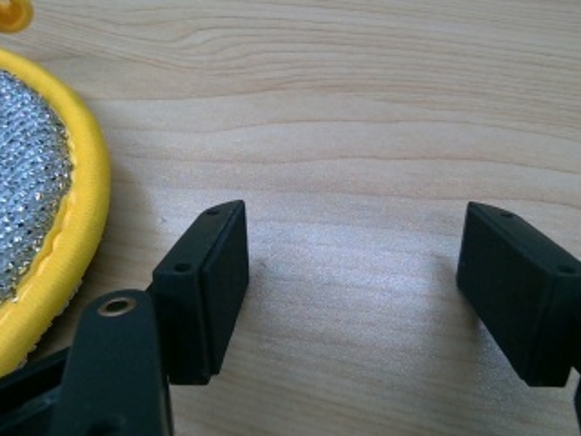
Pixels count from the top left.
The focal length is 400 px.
**At what distance from the camera does the spot at column 463, row 31 appear?**
15.4 centimetres.

**For the spot at column 502, row 384 and the spot at column 235, row 155, which is farther from the camera?**
The spot at column 235, row 155.

**Guess how far the spot at column 184, row 237 is from the lens.**
7.8 centimetres.

